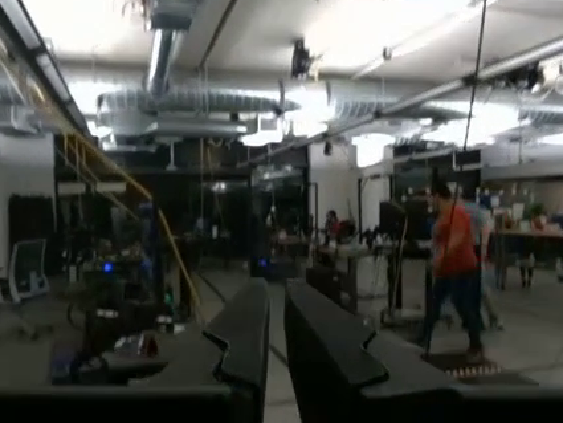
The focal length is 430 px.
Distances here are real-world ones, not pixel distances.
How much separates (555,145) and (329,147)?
2.786 m

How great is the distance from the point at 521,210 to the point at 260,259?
3.441 metres

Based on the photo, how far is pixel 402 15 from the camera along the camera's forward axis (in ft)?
12.568

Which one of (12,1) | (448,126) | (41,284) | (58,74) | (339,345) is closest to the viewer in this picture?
(339,345)

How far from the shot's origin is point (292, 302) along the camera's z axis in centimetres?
9.4

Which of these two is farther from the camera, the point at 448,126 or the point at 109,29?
the point at 448,126

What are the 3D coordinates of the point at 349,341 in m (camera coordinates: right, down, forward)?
(0.011, 0.022, 0.073)

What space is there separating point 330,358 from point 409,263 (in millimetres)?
6104

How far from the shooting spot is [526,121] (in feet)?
17.723

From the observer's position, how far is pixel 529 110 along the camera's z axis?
5322 mm

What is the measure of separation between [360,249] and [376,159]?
1206 mm

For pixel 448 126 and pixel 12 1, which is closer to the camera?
pixel 12 1

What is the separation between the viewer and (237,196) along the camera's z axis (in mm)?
5943

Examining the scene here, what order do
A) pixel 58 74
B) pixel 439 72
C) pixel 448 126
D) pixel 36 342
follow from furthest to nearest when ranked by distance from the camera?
1. pixel 448 126
2. pixel 439 72
3. pixel 36 342
4. pixel 58 74

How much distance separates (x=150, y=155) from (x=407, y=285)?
12.681ft

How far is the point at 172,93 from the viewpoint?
494.4 cm

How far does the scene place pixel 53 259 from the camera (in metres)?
5.060

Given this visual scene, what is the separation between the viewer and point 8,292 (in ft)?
14.810

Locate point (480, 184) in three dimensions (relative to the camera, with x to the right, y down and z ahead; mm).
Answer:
(2560, -338, 5854)

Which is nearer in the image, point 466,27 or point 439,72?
point 466,27

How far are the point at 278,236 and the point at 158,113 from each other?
230.2 centimetres

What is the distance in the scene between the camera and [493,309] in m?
5.561

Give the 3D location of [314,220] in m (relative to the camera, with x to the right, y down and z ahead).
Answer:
(0.443, 0.133, 6.042)
